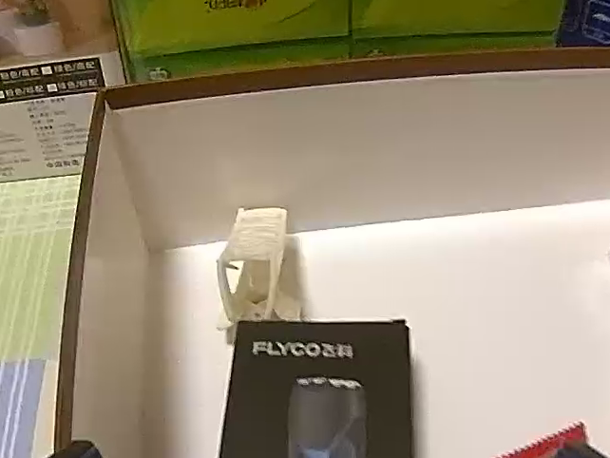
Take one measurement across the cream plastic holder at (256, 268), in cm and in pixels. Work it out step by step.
Actual span ~ 3.0 cm
Opposite edges: (218, 271), (282, 262)
Span in pixels = sqrt((282 - 218)**2 + (271 - 262)**2) = 65 px
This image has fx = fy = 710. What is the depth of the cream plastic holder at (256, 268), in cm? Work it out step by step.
Distance from the camera = focal length * actual span / span in pixels = 710 * 3.0 / 65 = 32.8 cm
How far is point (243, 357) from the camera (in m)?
0.314
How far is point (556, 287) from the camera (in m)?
0.396
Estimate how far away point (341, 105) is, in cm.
34.9
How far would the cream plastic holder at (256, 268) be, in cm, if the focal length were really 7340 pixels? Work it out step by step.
Distance from the camera = focal length * actual span / span in pixels = 7340 * 3.0 / 65 = 338.8 cm
